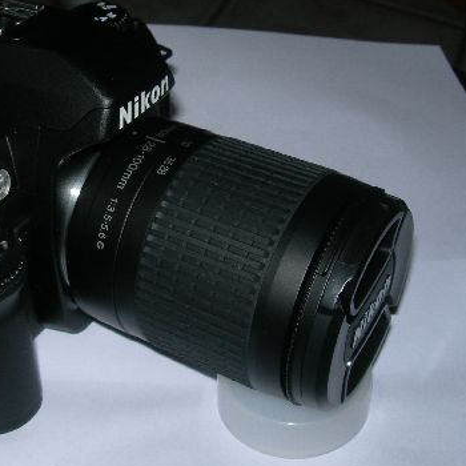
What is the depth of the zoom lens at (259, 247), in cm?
28.1
